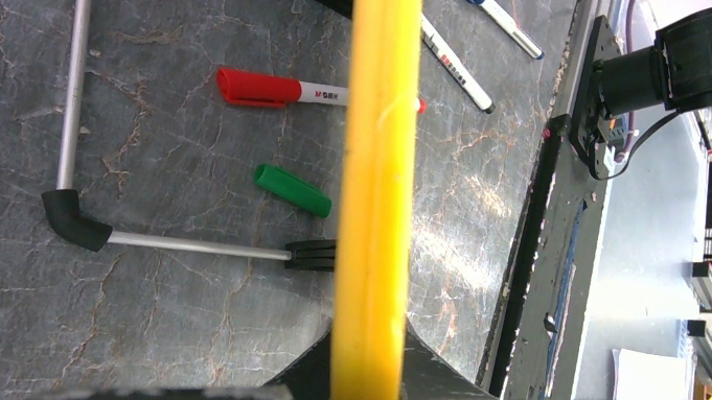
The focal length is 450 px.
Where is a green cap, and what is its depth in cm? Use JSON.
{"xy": [273, 178], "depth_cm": 21.8}
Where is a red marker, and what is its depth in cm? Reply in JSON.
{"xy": [251, 89], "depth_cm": 21.1}
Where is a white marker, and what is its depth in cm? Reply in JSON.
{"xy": [433, 39], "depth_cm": 31.7}
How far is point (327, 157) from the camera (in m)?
0.252
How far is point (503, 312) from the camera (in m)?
0.374
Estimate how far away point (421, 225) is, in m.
0.305
